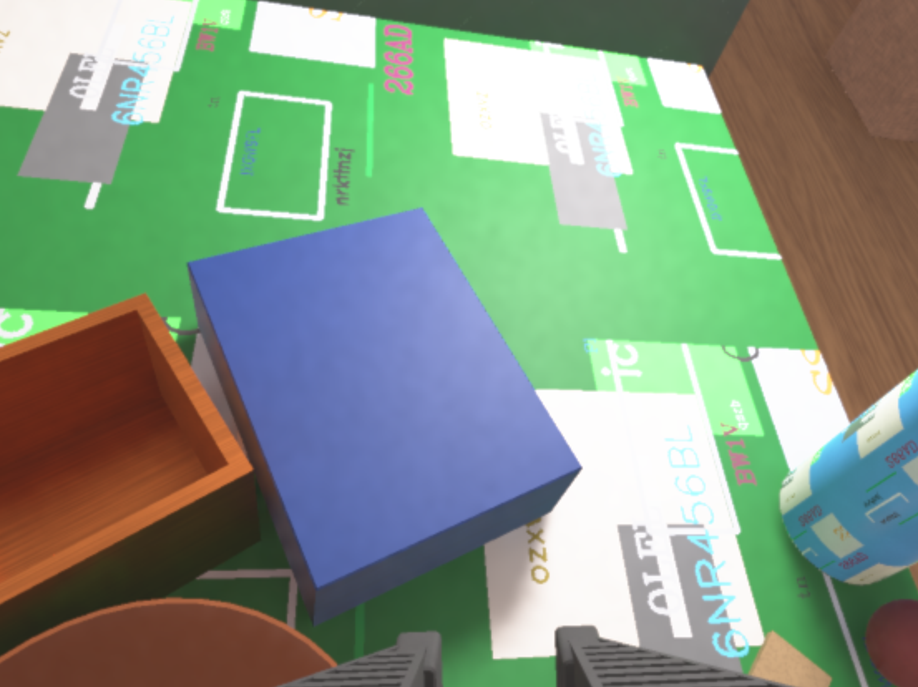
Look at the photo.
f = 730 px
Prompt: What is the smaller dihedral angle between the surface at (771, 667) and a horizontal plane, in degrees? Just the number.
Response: 0

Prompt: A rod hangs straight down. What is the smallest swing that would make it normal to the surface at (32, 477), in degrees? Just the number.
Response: 0

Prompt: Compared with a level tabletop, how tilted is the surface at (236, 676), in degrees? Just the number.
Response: 51

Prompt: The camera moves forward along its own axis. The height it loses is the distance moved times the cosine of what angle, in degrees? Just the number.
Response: 36

